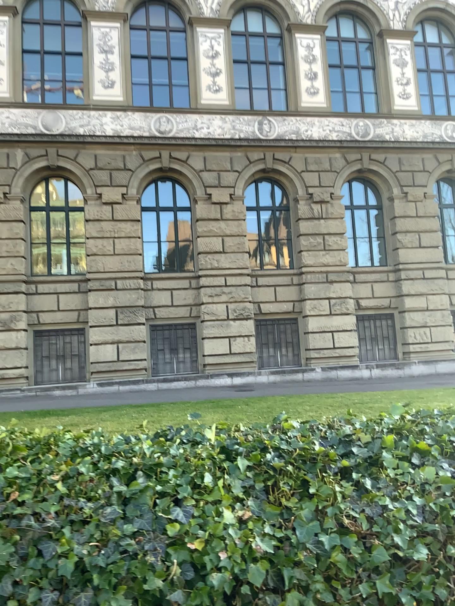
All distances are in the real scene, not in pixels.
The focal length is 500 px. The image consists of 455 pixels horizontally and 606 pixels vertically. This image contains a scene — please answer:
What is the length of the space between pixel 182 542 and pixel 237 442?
0.57 meters

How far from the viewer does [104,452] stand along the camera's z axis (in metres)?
1.79

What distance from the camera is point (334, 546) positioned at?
1.48m

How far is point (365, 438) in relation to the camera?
1980 millimetres

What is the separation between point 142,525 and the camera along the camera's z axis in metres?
1.44

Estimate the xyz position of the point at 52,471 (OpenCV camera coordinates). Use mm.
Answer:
(-572, 573, 1648)

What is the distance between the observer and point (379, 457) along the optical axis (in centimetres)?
184

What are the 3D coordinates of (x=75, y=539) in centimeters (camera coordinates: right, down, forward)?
(-42, 68, 141)

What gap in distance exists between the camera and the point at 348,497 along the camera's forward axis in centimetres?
163

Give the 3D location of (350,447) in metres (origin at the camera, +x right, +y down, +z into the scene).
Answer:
(0.47, 0.58, 1.92)

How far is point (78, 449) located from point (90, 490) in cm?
27

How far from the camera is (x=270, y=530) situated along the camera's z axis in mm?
1480

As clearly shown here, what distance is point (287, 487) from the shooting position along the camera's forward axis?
1.67m

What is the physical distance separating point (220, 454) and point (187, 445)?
150mm

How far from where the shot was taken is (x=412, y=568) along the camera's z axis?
146 centimetres
